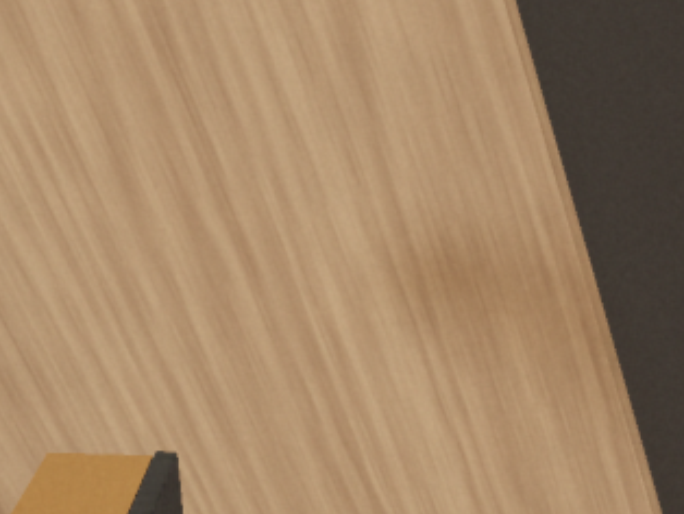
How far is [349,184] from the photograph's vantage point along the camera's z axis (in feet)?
0.595

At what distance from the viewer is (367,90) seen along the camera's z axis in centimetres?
17.5

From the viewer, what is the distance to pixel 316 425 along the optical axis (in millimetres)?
199

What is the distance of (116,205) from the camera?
0.610ft

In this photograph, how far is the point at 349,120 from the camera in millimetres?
177

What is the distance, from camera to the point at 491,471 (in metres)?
0.200
